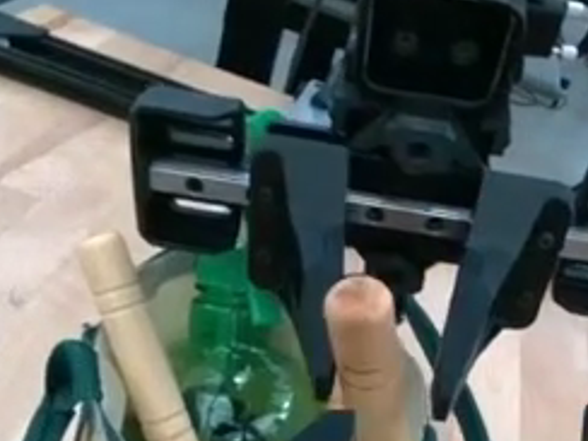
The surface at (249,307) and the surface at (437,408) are 13.4 cm apart.
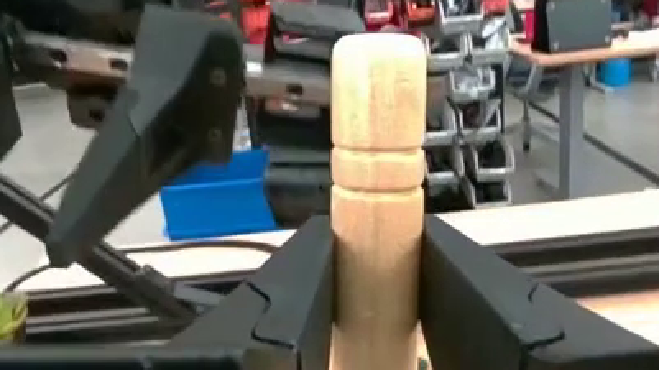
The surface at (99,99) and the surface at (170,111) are 5.4 cm apart.
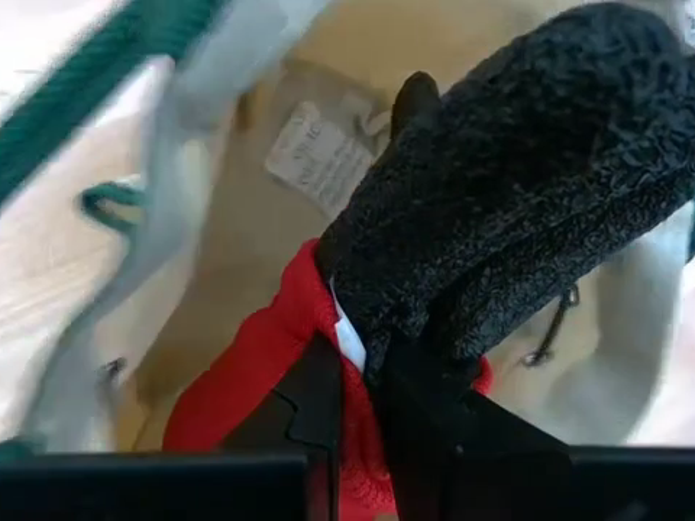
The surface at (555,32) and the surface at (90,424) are 21.8 cm apart.
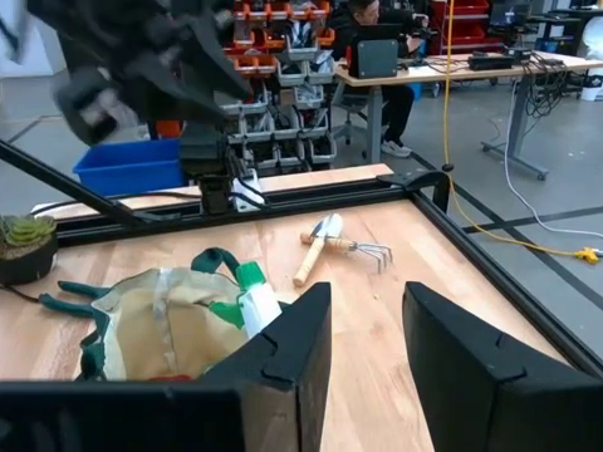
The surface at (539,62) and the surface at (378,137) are 112.4 cm apart.
